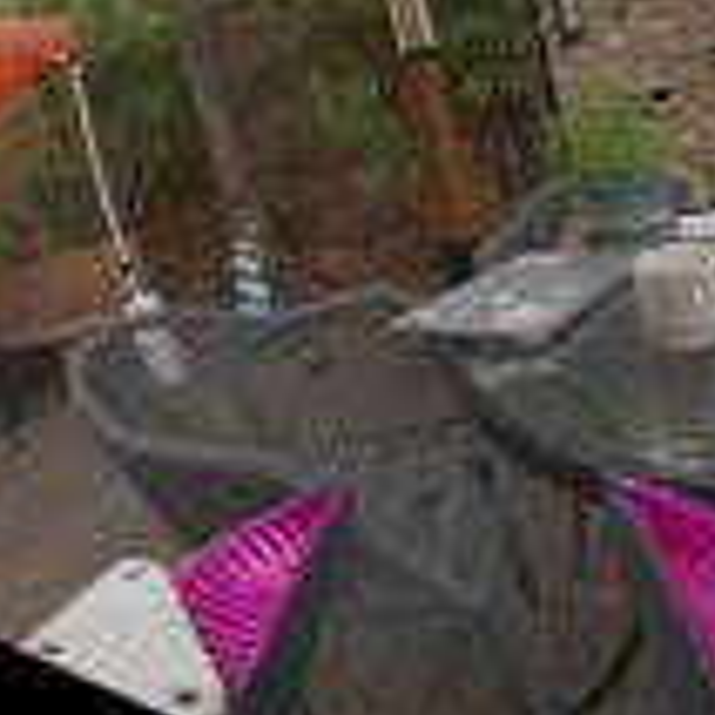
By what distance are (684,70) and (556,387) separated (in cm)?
320.3

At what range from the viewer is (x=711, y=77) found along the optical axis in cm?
263.8

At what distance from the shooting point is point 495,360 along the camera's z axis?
0.59 metres

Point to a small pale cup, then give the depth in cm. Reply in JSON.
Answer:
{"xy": [691, 293], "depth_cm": 43.3}

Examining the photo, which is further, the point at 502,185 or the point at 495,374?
the point at 502,185

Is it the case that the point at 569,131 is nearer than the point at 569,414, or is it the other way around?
the point at 569,414

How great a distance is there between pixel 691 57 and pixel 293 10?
238.4 cm

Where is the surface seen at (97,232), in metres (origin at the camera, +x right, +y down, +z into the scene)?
(-1.960, -0.821, 4.001)

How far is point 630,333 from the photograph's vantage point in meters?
0.54

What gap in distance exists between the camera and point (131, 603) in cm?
9.4

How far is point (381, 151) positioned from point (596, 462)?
2.67 m

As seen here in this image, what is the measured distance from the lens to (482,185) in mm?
3211

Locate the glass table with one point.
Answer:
(563, 414)

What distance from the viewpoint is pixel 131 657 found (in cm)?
7.9

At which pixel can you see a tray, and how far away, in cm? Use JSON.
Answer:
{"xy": [516, 300], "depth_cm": 69.1}

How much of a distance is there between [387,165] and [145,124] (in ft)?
5.97

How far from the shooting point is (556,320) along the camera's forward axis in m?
0.59

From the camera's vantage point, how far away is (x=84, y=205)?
3.95 m

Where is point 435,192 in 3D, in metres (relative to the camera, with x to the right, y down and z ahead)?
(0.364, -0.794, 2.750)

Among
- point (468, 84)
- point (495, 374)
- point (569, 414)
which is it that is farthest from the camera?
point (468, 84)
